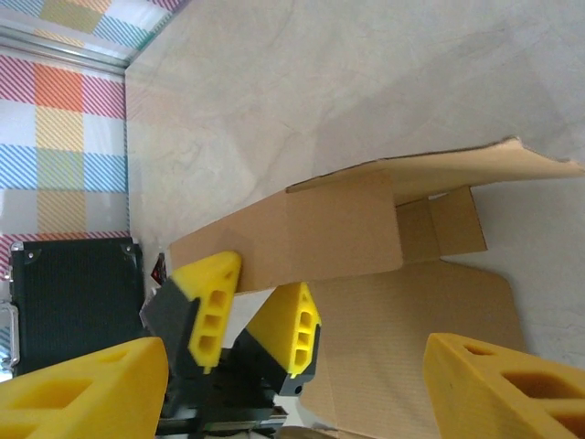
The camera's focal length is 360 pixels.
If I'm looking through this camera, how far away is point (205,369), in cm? 18.6 centimetres
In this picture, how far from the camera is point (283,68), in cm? 41.3 centimetres
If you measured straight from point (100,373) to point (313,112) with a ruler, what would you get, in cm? 34.6 centimetres
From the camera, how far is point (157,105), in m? 0.667 metres
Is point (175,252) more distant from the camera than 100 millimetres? Yes
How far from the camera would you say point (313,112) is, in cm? 37.8 centimetres
